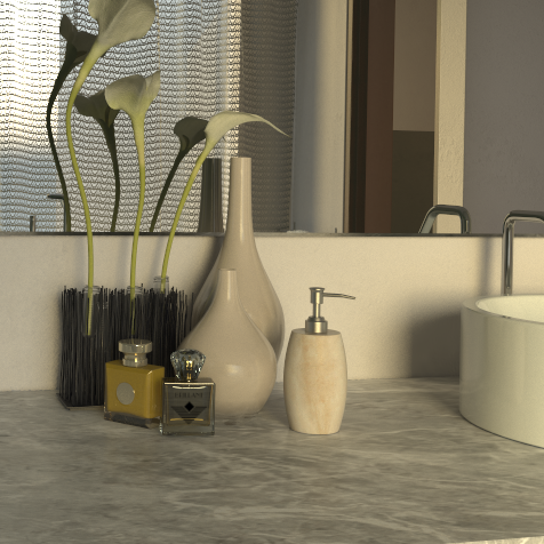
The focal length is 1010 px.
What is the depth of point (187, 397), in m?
1.075
